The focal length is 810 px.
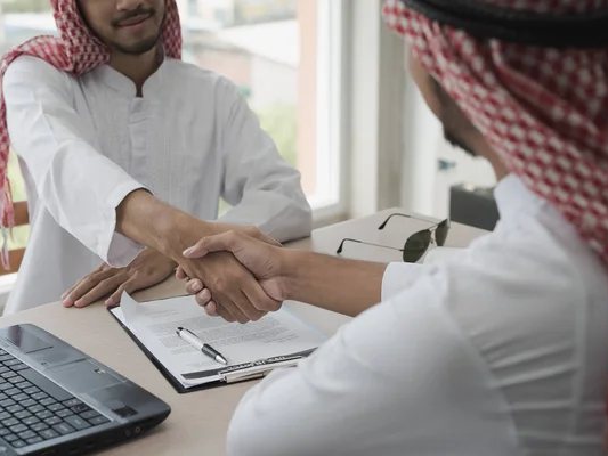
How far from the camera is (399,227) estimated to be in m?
2.10

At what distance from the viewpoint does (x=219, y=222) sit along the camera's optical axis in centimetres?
181

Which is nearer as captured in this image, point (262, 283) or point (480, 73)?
point (480, 73)

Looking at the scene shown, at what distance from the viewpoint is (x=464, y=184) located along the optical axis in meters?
3.46

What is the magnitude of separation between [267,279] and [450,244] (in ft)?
2.06

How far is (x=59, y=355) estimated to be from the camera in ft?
4.17

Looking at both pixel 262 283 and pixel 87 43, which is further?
pixel 87 43

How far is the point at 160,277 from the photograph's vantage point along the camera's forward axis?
5.50ft

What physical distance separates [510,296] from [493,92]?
19cm

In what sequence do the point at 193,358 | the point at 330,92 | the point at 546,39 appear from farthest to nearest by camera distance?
the point at 330,92, the point at 193,358, the point at 546,39

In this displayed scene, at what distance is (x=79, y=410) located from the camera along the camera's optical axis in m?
1.08

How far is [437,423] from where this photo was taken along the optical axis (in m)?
0.77

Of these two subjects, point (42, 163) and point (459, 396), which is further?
point (42, 163)

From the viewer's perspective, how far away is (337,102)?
3.62 m

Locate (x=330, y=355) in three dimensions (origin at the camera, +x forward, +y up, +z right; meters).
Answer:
(0.82, -0.13, 0.03)

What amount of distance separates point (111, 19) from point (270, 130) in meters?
1.49

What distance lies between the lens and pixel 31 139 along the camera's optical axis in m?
1.81

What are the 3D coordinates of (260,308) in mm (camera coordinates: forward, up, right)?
(1463, -145, -78)

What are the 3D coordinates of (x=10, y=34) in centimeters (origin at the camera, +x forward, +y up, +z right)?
(263, 62, -95)

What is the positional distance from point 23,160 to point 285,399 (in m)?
1.39

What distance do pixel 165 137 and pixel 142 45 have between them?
25 cm

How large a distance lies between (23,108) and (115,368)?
0.89m

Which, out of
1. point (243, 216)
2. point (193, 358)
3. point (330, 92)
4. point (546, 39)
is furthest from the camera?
point (330, 92)
